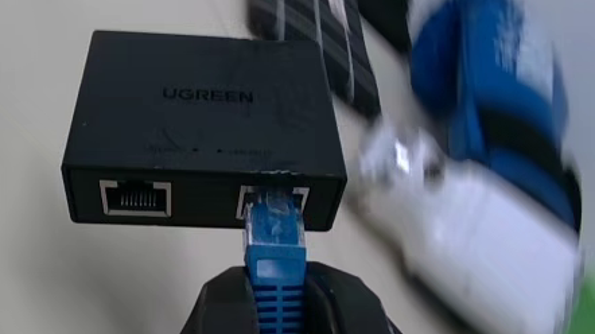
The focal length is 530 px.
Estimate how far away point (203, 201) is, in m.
0.112
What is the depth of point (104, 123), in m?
0.111
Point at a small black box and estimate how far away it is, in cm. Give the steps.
Pixel: (201, 113)
Endpoints: (72, 126), (337, 136)
Apparent span = sqrt((337 - 72)^2 + (136 - 126)^2) = 265 px
Actual span: about 5.6 cm
Distance from the camera = focal length * actual span / apparent span = 530 * 5.6 / 265 = 11.2 cm
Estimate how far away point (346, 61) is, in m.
0.407
